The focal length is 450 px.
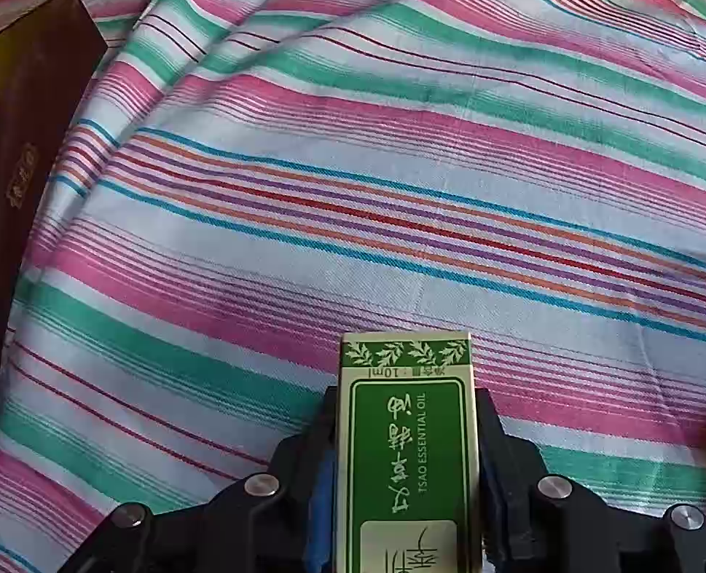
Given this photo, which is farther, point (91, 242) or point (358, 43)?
point (358, 43)

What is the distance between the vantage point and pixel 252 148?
17.4cm

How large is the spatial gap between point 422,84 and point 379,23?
1.65 inches

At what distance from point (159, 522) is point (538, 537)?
7.3 cm

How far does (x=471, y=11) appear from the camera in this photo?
19.3 centimetres

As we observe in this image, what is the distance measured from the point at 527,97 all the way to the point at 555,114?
15mm

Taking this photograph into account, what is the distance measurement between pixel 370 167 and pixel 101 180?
0.11 m

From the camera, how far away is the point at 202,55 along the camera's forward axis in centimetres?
22.7

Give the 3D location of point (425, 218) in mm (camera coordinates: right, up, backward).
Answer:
(25, 24, -153)

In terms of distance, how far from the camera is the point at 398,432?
0.314ft

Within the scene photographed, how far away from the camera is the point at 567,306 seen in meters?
0.14

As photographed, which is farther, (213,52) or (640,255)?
(213,52)

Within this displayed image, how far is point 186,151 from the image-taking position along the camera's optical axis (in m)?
0.17

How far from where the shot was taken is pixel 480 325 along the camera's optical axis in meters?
0.14

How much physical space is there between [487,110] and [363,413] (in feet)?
0.45

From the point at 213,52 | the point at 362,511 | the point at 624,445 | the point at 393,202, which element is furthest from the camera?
the point at 213,52

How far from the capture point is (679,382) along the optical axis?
11.8 centimetres

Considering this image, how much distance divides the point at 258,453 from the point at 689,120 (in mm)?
235

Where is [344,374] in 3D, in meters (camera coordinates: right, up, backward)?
(-0.002, -0.021, -0.105)

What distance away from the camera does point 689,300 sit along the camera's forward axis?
0.13 m

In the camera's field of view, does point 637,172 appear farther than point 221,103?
No

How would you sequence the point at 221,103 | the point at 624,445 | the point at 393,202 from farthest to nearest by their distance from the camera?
the point at 221,103 → the point at 393,202 → the point at 624,445

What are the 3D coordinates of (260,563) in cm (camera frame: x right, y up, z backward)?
(-1.7, -4.7, -6.5)
